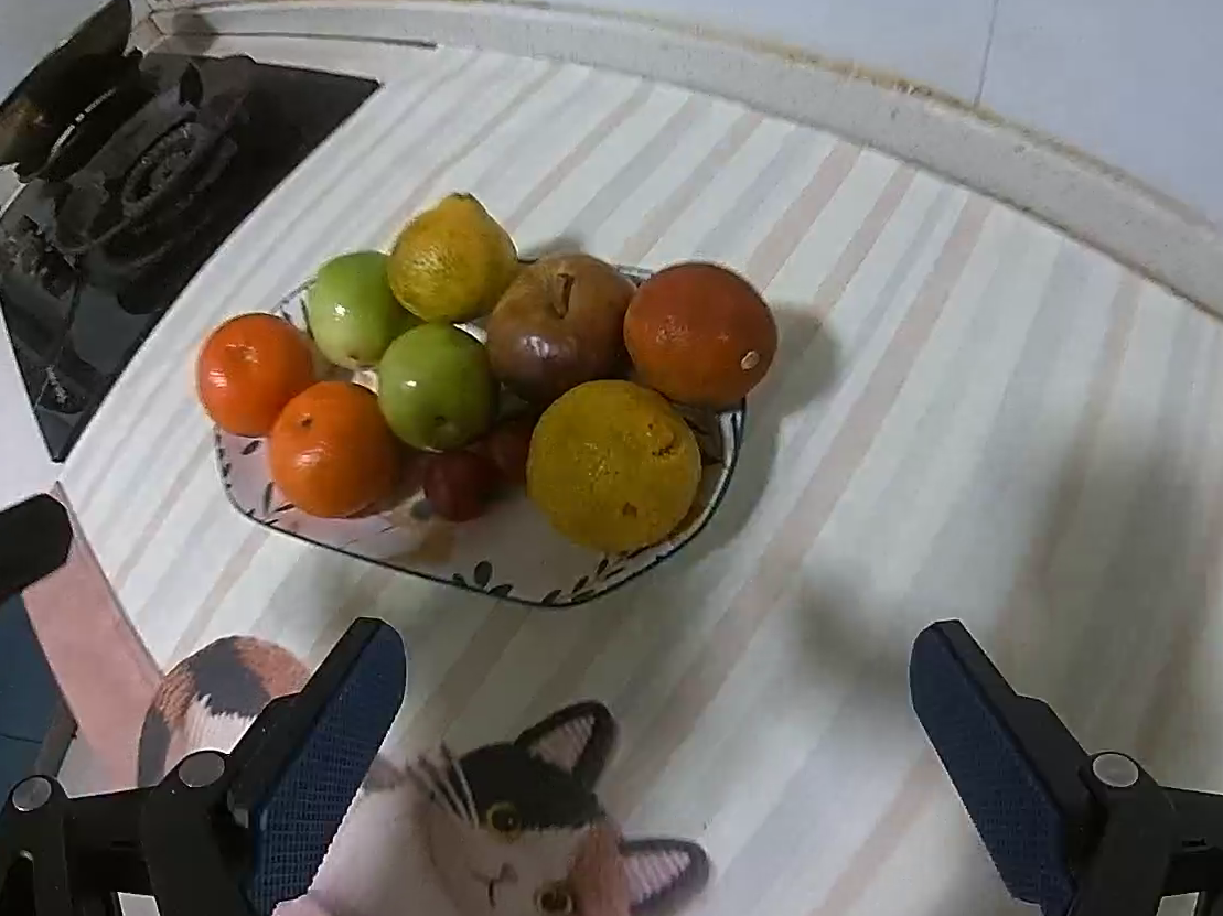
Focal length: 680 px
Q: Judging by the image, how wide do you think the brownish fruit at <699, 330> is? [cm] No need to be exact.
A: roughly 5 centimeters
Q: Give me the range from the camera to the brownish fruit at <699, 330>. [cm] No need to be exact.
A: roughly 23 centimeters
